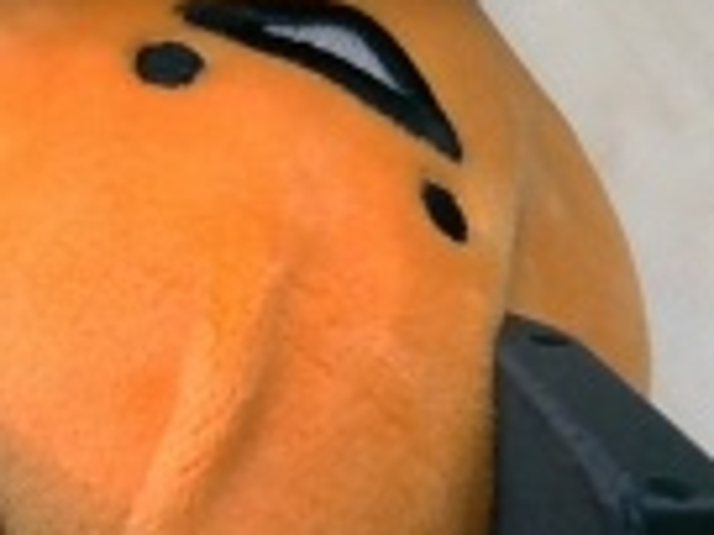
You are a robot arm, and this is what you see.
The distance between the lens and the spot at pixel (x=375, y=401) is 8 cm.
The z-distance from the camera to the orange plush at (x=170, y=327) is 8 cm.
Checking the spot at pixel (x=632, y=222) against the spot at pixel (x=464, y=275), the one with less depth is the spot at pixel (x=464, y=275).
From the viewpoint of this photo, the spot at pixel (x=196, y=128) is 9 cm away.
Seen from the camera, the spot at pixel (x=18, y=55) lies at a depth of 9 cm.
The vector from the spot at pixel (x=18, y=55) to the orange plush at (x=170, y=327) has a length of 3 cm.
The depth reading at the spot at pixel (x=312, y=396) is 8 cm.
